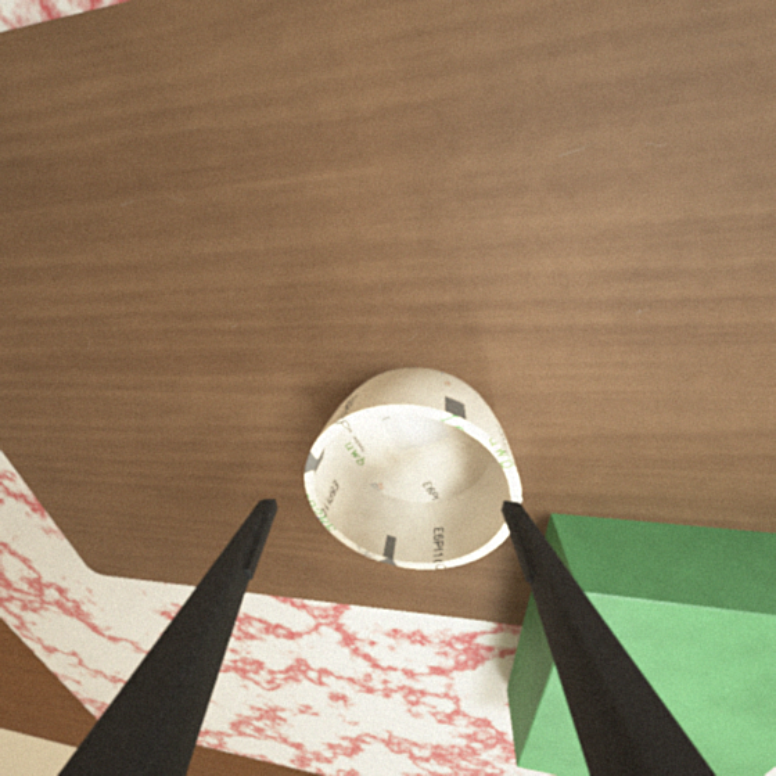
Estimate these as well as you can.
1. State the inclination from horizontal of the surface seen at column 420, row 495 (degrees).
2°
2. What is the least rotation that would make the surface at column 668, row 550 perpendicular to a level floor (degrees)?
0°
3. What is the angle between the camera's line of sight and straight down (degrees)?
28°
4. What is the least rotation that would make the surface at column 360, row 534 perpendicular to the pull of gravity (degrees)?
89°
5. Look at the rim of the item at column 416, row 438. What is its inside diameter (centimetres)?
9.2 cm
